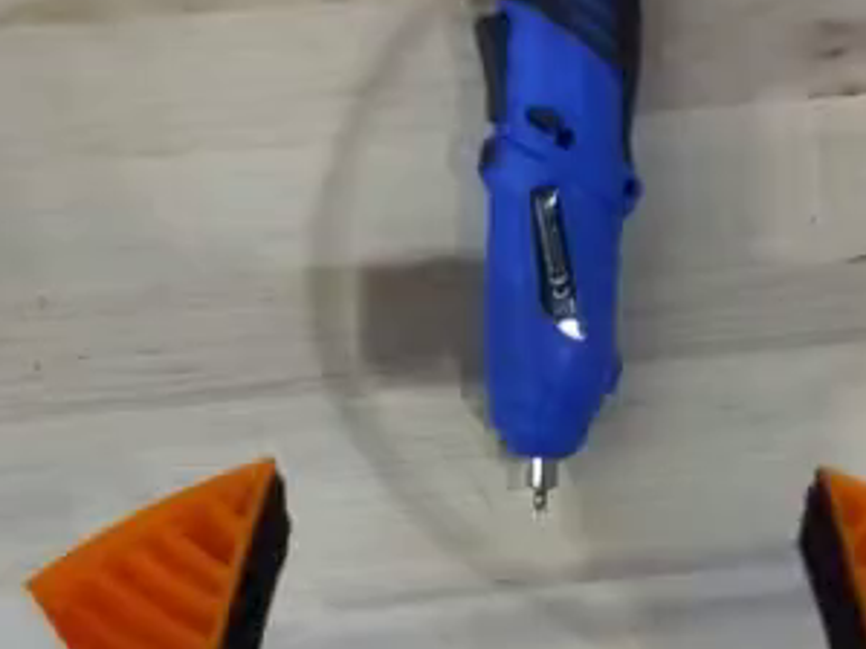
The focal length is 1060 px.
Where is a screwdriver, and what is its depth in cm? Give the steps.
Position in the image: (560, 30)
Endpoints: (488, 221), (624, 221)
Apparent size = 624 − 488 = 136 px
Actual size ≈ 4.6 cm
Depth = focal length × actual size ÷ apparent size = 1060 × 4.6 ÷ 136 = 35.9 cm
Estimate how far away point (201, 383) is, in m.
0.397
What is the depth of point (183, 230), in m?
0.382
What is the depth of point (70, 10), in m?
0.361
